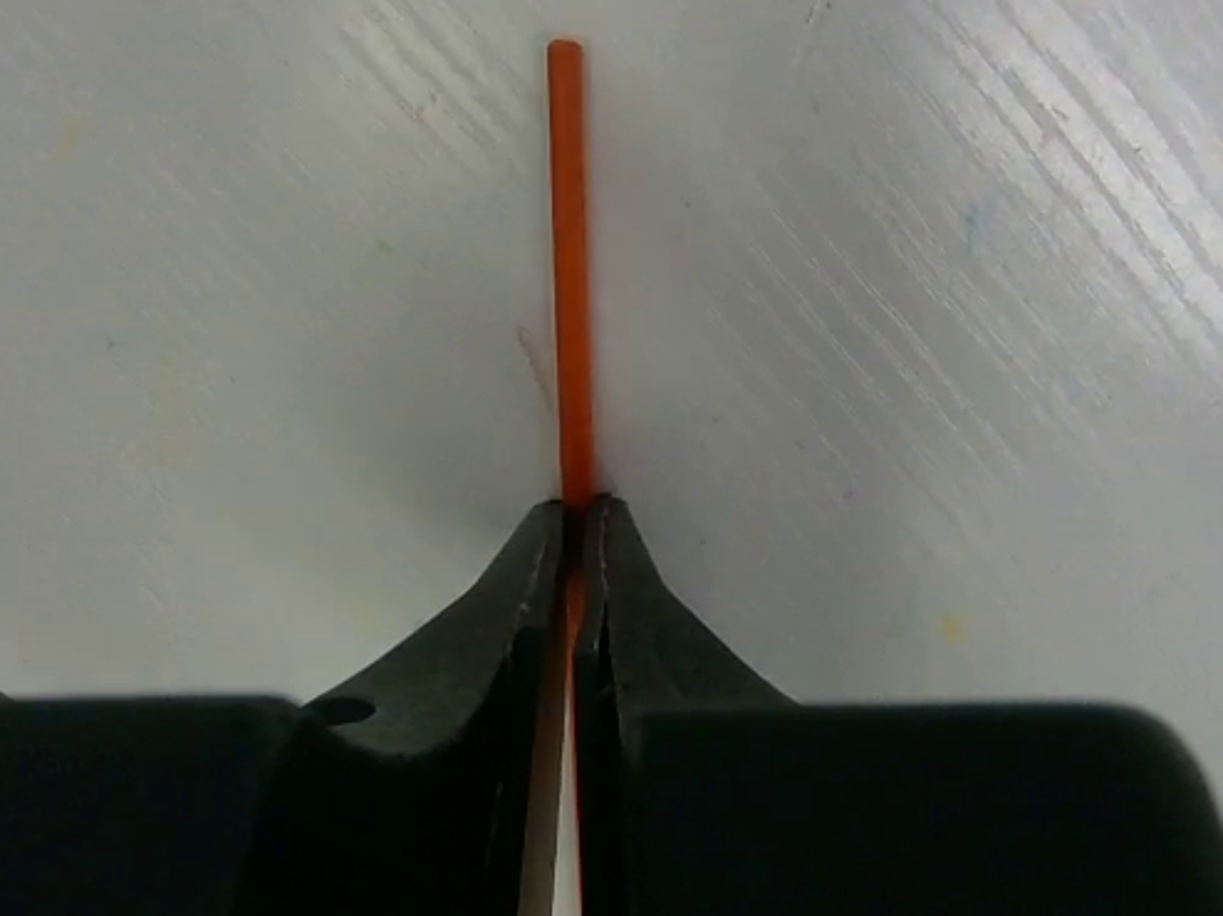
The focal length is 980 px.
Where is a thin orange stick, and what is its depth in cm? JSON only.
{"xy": [565, 58], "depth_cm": 12.0}
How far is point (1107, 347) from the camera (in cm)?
13.1
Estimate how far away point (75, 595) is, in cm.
17.4
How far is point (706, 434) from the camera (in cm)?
14.4
